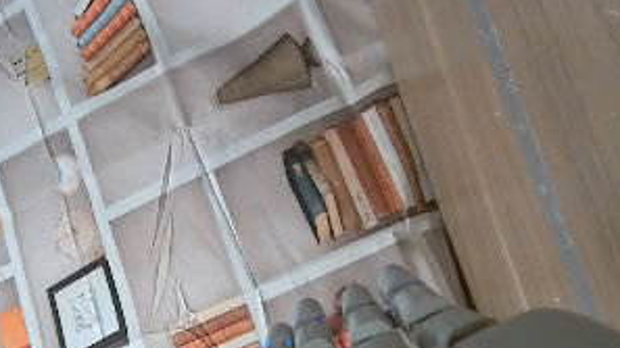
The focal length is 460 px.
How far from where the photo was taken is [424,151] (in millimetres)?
555

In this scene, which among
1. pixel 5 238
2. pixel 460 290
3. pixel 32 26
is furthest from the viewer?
pixel 32 26

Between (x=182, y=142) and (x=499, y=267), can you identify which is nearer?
(x=499, y=267)

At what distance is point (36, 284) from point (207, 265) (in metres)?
0.247

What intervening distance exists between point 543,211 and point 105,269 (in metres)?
0.491

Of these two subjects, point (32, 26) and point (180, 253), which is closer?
point (180, 253)

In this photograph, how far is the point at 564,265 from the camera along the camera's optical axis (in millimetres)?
305

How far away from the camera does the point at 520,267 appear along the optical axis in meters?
0.373

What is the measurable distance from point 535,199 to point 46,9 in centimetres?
69.9

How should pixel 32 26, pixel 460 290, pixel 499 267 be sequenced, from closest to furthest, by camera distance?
pixel 499 267
pixel 460 290
pixel 32 26

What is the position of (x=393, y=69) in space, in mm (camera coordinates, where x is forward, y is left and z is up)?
(602, -95, 109)

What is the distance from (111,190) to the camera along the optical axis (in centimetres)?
60.1

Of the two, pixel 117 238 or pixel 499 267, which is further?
pixel 117 238

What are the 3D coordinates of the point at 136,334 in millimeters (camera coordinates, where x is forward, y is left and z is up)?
(535, 216, -183)

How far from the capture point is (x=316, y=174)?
574 millimetres

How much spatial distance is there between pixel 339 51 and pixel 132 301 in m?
0.389

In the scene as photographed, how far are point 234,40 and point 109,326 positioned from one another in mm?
382

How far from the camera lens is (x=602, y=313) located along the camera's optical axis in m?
0.274

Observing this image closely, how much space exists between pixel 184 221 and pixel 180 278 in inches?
2.62

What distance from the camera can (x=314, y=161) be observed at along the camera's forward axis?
579 millimetres

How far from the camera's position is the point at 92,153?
62.0 cm

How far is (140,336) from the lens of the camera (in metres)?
0.534

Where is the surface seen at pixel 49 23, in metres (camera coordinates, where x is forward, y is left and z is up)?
(0.692, 0.389, 0.203)
